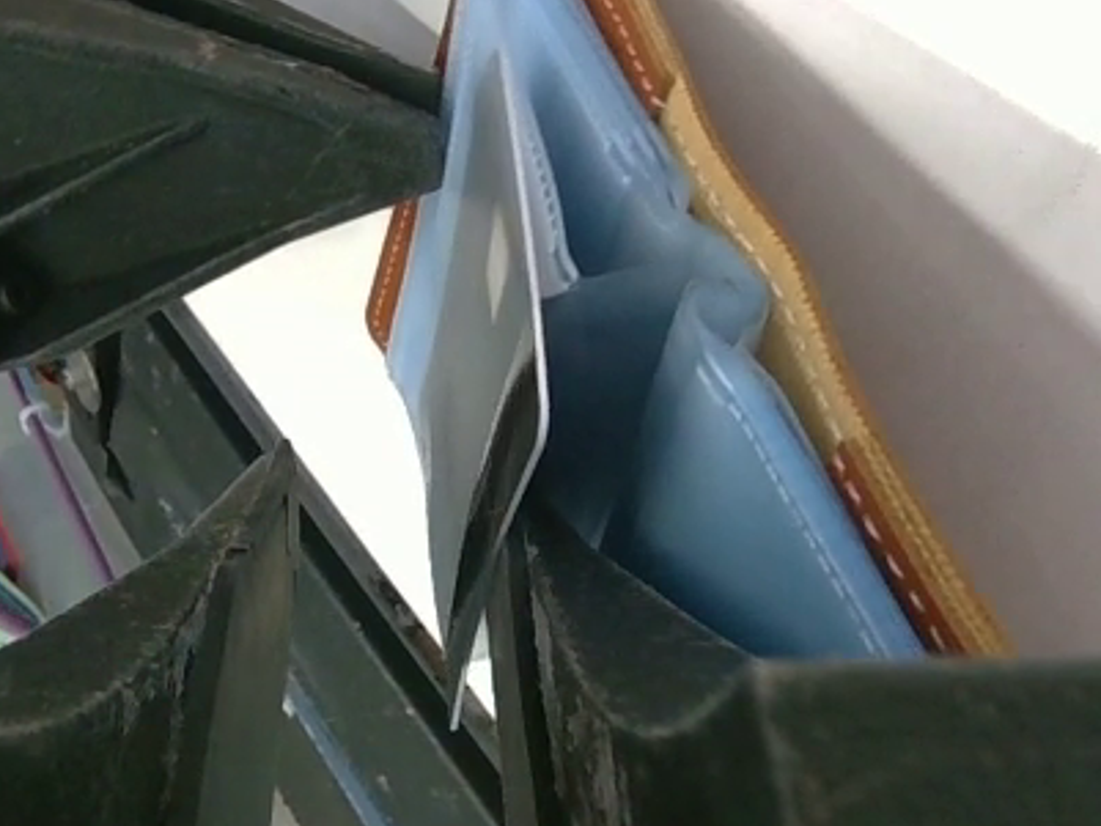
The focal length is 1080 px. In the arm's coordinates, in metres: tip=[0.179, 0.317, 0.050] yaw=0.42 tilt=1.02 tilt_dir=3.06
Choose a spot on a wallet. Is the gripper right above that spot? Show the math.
Wallet: at (709, 445)
Going straight down, the gripper lands at: (589, 398)
Offset right in the image ≈ 0.051 m
Offset up in the image ≈ 0.029 m (measured in the arm's xy plane; from this camera angle, the point appears below the landing spot)
Image right, in the arm's axes = (cos(yaw), sin(yaw)) = (cos(0.42), sin(0.42)) = (0.913, 0.408)
Image up, in the arm's axes = (-sin(yaw), cos(yaw)) = (-0.408, 0.913)
Move = offset right · image right + offset up · image up = 0.051 · (0.913, 0.408) + 0.029 · (-0.408, 0.913) = (0.035, 0.047) m
Goal = tip + move = (0.179, 0.317) + (0.035, 0.047) = (0.214, 0.364) m
Distance to move = √(0.035² + 0.047²) = 0.059 m
Lined up (within 0.02 m)? 0.059 ≥ 0.02, so no
